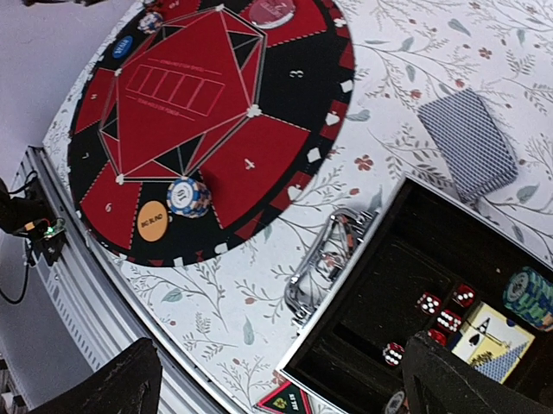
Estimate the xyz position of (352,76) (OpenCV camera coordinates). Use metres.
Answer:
(0.078, -0.136, 0.283)

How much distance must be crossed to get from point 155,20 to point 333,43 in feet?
0.990

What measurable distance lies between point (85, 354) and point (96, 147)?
327 mm

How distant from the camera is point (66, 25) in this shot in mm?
418

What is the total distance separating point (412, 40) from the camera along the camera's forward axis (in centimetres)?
27.0

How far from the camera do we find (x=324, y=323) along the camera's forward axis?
8.89 inches

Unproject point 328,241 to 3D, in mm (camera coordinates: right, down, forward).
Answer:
(47, 34, 268)

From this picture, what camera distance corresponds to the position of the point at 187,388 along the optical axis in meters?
0.290

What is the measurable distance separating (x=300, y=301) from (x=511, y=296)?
7.64 inches

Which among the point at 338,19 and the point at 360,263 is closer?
the point at 360,263

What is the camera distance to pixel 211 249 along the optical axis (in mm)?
302

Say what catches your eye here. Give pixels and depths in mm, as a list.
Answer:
- ace-faced card (486, 339): 183 mm

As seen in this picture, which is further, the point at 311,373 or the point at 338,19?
the point at 338,19

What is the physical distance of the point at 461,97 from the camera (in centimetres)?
22.3

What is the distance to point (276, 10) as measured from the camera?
0.322 m

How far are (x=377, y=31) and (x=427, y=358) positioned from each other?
13.00 inches

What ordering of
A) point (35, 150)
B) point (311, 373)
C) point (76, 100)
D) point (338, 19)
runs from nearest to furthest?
point (311, 373), point (338, 19), point (76, 100), point (35, 150)

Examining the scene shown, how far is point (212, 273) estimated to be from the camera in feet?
0.984
